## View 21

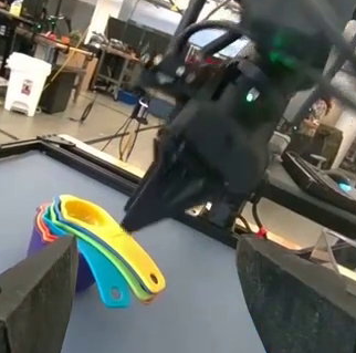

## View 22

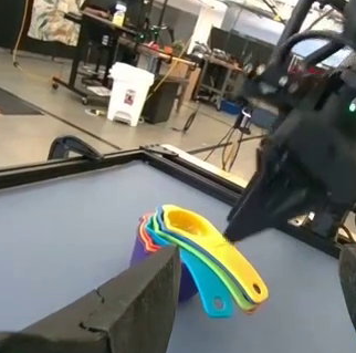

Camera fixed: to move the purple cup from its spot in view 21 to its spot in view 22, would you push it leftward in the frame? no
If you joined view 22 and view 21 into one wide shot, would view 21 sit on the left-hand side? no
